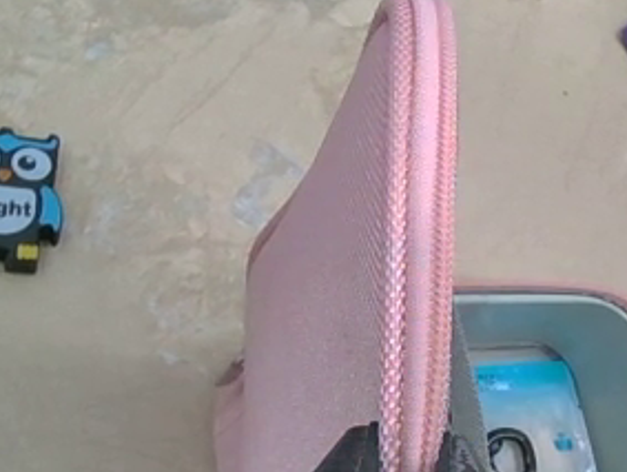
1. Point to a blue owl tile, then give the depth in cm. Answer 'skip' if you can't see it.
(1, 193), 43.8 cm
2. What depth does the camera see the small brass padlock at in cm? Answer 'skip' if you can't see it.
skip
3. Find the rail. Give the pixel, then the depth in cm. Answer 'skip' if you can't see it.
skip
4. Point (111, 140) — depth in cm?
48.8 cm.
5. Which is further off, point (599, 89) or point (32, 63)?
Point (599, 89).
